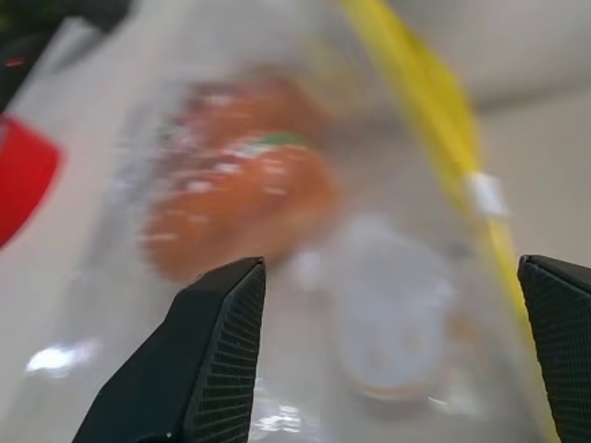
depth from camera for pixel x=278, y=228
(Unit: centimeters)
18.5 cm.

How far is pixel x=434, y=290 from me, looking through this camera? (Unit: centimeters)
14.5 cm.

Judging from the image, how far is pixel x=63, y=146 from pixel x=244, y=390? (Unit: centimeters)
42.5 cm.

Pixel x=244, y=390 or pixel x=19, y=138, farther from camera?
Pixel x=19, y=138.

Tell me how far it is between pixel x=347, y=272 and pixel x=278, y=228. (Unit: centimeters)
3.1 cm.

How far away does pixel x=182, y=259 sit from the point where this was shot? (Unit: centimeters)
18.9 cm.

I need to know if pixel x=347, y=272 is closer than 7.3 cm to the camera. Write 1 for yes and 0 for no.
0

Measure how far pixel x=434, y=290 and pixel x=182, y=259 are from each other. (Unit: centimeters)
8.9 cm.

